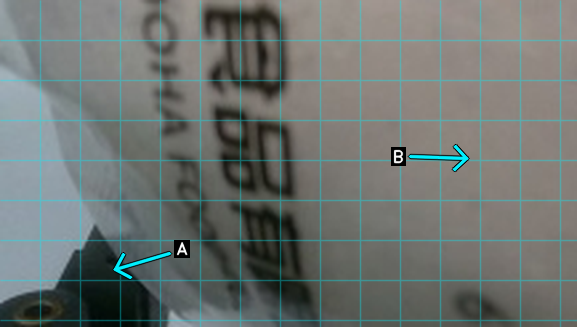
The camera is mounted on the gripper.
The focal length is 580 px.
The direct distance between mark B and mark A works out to 6 centimeters.
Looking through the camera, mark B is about 5 centimeters away.
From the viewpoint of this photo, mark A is 8 centimeters away.
